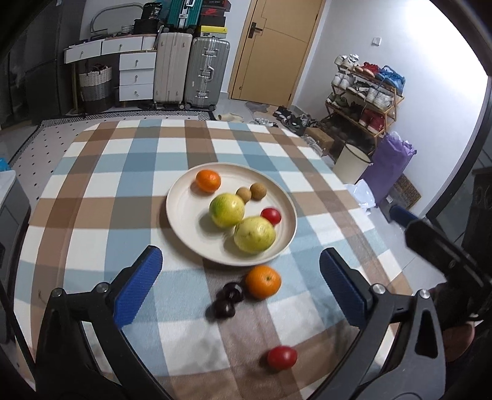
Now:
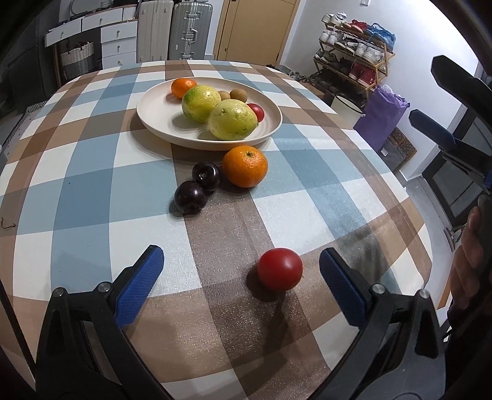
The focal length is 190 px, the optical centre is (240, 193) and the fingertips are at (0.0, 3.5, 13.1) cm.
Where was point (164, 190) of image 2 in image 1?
[199, 297]
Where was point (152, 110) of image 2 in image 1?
[180, 207]
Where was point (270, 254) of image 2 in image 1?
[275, 350]
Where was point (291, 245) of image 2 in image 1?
[291, 337]
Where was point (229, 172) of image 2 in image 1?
[251, 289]
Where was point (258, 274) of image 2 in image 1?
[267, 359]
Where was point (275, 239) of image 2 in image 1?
[280, 334]
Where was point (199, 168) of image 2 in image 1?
[229, 288]
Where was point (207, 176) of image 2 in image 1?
[234, 294]
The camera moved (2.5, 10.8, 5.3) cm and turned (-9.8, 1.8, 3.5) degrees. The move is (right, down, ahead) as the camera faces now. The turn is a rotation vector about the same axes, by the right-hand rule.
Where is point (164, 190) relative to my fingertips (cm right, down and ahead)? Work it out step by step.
In image 1: (199, 297)
Lens distortion: too large to triangulate
Depth by eye ≈ 18.8 cm
Right of the camera ≈ -8.0 cm
Down from the camera ≈ -0.3 cm
From the fingertips = (right, down, depth) − fingertips = (-8.0, -0.3, 18.8) − (0.0, 3.5, 13.1) = (-8.0, -3.8, 5.7) cm
Between the fingers? no
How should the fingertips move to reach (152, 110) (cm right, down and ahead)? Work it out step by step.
In image 1: (180, 207)
Lens distortion: too large to triangulate
Depth by eye ≈ 25.9 cm
Right of the camera ≈ -14.1 cm
Down from the camera ≈ -13.2 cm
From the fingertips = (right, down, depth) − fingertips = (-14.1, -13.2, 25.9) − (0.0, 3.5, 13.1) = (-14.1, -16.7, 12.8) cm
Between the fingers? no
